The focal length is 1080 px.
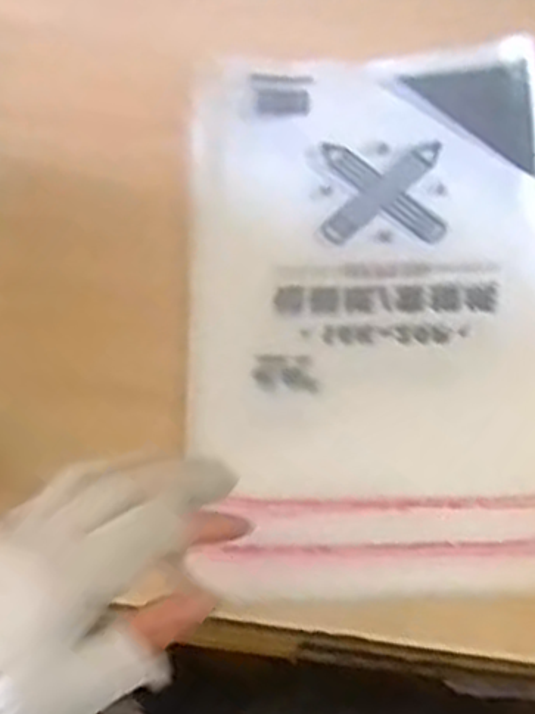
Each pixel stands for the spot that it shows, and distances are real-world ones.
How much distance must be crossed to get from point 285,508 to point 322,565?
3.5cm

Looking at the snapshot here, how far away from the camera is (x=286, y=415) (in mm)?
576

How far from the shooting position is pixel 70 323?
0.62 m

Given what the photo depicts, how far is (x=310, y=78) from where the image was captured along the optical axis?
69.3 cm

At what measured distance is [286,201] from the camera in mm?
648

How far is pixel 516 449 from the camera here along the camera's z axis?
55.8cm

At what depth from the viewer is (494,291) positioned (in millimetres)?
613

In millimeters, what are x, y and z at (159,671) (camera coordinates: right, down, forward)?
(-41, 119, 395)

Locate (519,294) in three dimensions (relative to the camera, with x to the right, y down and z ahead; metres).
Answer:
(0.140, -0.033, 0.608)

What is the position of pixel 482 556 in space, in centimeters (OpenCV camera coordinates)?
(10.9, 10.1, 53.4)

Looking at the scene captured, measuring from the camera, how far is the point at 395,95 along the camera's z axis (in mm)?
685

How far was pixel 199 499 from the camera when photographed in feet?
1.41

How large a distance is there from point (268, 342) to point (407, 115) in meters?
0.18

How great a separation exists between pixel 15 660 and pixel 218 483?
0.361 ft

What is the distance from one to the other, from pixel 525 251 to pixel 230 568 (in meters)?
0.25

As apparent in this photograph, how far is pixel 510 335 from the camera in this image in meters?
0.60

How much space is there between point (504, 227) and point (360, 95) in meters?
0.13
